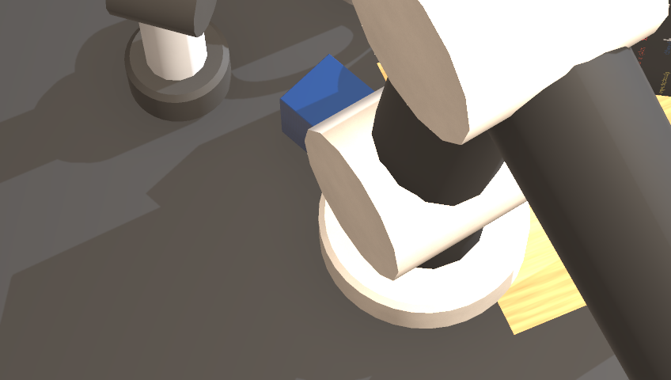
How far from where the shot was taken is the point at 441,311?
119.0 centimetres

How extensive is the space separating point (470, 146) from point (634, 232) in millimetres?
118

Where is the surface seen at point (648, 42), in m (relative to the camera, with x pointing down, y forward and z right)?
(-0.098, 1.233, 0.208)

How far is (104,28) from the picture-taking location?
1.32 metres

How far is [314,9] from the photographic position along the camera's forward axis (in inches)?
52.26

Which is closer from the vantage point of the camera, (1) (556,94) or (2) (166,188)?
(1) (556,94)

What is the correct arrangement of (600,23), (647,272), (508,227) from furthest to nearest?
(508,227) > (647,272) > (600,23)

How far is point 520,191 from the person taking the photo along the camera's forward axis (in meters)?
1.13

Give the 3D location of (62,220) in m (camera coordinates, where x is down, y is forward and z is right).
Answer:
(0.021, 1.256, -0.185)

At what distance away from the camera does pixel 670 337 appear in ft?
3.10

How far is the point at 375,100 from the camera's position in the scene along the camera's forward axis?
3.688ft

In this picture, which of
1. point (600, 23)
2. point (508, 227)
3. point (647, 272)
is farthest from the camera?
point (508, 227)

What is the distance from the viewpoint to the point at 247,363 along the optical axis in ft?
3.97

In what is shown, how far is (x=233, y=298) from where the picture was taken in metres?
1.23

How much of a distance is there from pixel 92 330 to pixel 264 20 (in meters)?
0.26

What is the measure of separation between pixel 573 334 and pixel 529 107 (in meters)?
0.36

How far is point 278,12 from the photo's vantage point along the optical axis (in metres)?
1.33

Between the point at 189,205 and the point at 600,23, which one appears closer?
the point at 600,23

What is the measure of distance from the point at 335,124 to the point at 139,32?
8.85 inches

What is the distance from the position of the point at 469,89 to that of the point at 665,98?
1.581ft

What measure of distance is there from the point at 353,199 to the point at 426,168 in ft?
0.30

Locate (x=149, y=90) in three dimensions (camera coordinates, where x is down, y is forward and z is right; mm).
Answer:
(-68, 1261, -126)
